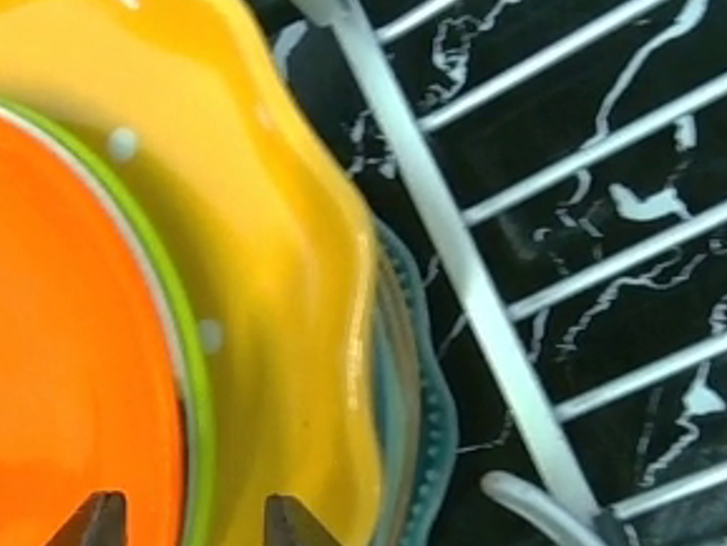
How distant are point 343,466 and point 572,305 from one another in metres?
0.105

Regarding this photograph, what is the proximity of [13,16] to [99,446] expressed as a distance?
0.100 m

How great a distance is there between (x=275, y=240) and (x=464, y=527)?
0.109 meters

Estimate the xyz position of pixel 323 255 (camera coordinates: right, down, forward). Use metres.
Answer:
(-0.008, -0.003, 0.185)

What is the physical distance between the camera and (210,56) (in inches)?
7.68

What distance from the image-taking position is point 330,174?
17.6cm

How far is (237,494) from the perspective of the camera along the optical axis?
19.1 cm

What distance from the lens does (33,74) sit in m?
0.216

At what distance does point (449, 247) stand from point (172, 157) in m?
0.059

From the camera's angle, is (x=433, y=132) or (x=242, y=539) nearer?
(x=242, y=539)

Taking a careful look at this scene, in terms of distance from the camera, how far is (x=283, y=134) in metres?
0.181

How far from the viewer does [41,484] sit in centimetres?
18.7

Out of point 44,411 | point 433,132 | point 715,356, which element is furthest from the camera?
point 433,132

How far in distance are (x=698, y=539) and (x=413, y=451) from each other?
8.0 cm

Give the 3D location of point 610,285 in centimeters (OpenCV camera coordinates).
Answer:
(6.1, 0.4, 26.0)

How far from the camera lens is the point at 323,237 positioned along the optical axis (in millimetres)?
184

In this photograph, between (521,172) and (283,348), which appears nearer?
(283,348)

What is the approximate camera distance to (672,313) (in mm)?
255

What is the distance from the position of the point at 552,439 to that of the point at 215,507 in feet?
0.215

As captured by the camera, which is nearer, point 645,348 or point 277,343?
point 277,343

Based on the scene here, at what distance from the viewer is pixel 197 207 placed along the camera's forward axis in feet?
0.654

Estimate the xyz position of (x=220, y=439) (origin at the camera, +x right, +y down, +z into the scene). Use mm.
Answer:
(-28, 32, 189)

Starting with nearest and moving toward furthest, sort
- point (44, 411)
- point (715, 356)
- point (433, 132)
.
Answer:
point (44, 411) < point (715, 356) < point (433, 132)
